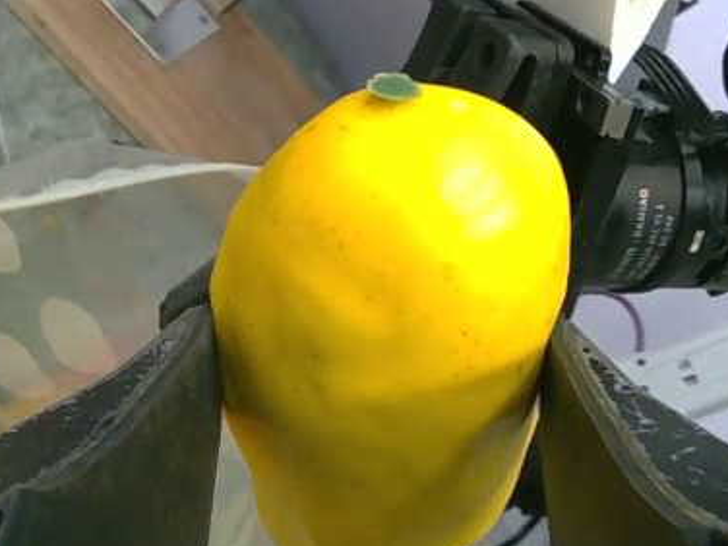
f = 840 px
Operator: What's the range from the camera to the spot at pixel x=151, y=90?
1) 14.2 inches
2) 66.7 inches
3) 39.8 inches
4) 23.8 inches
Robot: 4
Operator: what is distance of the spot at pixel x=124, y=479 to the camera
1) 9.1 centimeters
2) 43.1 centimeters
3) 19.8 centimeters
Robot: 1
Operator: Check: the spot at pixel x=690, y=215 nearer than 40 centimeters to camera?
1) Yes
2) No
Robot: 1
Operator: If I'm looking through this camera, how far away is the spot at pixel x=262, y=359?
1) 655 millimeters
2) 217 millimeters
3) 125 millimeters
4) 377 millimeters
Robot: 3
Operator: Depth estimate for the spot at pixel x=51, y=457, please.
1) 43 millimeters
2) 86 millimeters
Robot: 2
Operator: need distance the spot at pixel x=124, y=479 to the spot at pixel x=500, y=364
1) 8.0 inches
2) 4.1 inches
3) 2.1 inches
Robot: 3
